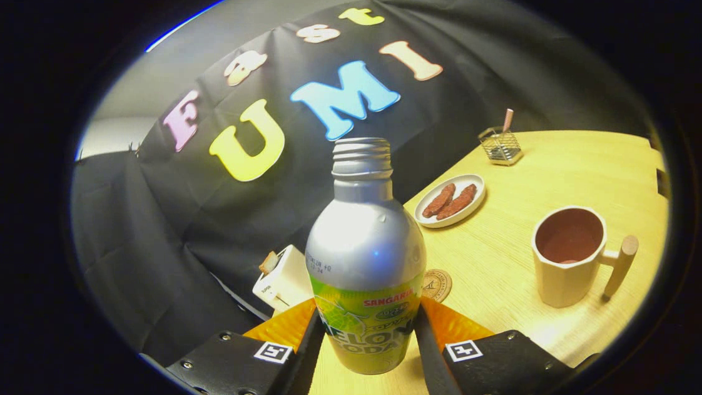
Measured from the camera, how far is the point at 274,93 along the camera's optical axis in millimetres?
681

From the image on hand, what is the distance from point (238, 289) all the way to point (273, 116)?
858 millimetres

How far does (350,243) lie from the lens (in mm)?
83

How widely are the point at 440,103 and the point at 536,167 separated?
532 millimetres

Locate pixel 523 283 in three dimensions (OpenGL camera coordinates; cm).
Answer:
(22.7, -12.5, -17.6)

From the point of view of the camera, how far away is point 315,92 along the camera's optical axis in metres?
0.692

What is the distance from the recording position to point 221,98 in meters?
0.666

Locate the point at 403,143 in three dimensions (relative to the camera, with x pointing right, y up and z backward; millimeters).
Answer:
(192, 240, -736)

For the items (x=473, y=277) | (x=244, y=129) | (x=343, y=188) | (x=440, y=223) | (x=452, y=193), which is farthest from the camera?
(x=244, y=129)

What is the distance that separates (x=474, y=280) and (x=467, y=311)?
6.1 cm

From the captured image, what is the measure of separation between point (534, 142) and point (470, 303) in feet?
2.003

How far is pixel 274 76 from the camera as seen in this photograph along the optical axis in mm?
672

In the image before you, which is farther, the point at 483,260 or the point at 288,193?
the point at 288,193

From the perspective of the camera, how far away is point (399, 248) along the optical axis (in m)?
0.084

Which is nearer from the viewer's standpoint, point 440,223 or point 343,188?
point 343,188

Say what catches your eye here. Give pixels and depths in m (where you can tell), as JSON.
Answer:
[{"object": "cup", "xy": [570, 255]}, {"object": "bottle", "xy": [366, 259], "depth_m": 0.080}, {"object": "coaster", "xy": [436, 285], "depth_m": 0.289}, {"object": "bench", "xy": [527, 265], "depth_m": 0.193}]

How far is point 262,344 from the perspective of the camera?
0.063 meters

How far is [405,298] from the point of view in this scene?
0.086m
